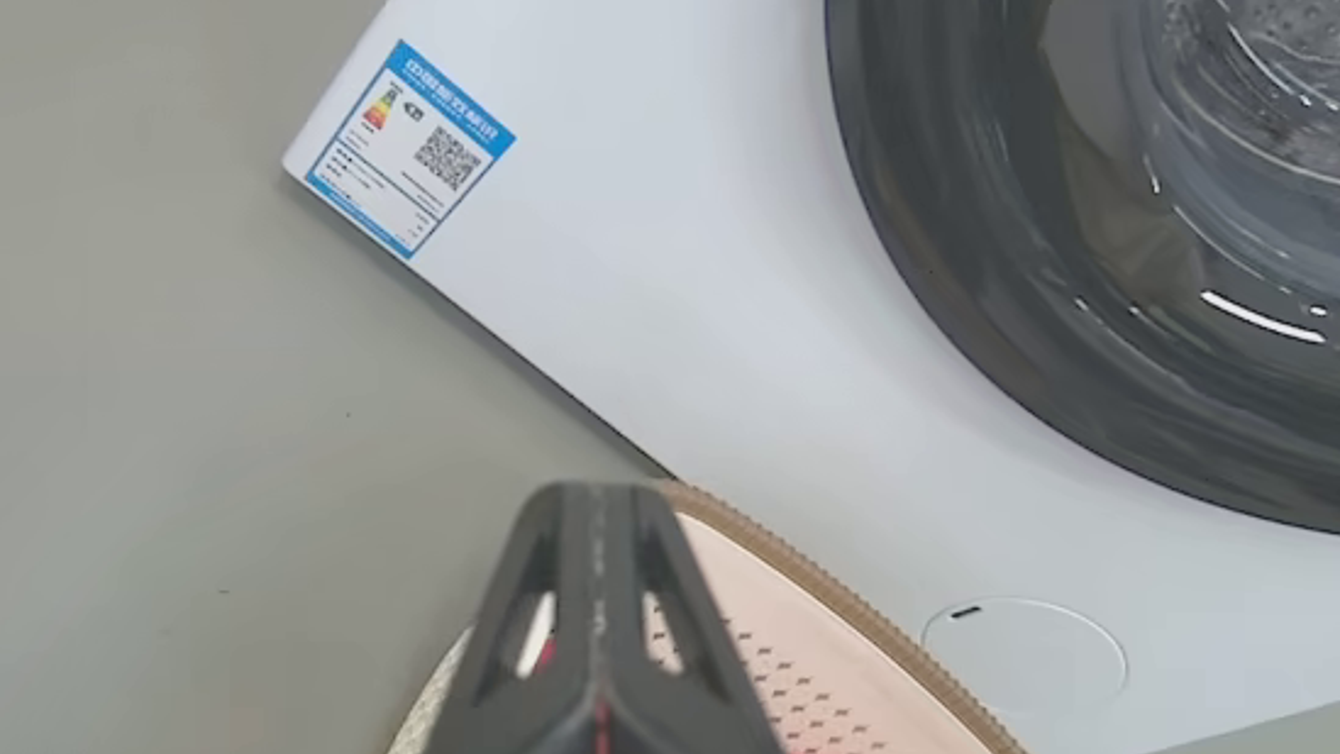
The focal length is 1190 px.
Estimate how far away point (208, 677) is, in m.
0.47
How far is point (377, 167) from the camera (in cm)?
56.8
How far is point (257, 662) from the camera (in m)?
0.48
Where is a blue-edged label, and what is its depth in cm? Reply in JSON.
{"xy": [418, 140], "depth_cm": 54.9}
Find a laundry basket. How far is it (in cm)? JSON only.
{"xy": [875, 713], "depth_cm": 54.4}
